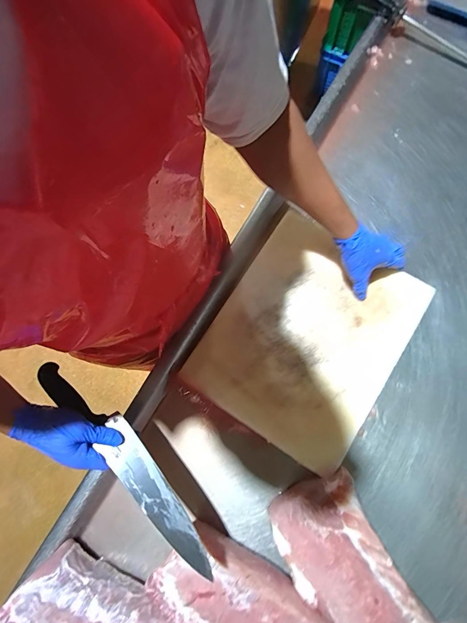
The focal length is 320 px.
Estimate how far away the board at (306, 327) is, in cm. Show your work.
Edge pixels: (403, 271), (298, 462)
Real span across the view ≈ 38.8 cm
Apparent span = sqrt((403 - 298)^2 + (462 - 271)^2) = 218 px
Distance from the camera = focal length * real span / apparent span = 320 * 38.8 / 218 = 57.0 cm
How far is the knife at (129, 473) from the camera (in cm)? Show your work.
Edge pixels: (42, 365), (213, 576)
Real span across the view ≈ 38.2 cm
Apparent span = sqrt((213 - 42)^2 + (576 - 365)^2) = 272 px
Distance from the camera = focal length * real span / apparent span = 320 * 38.2 / 272 = 44.9 cm
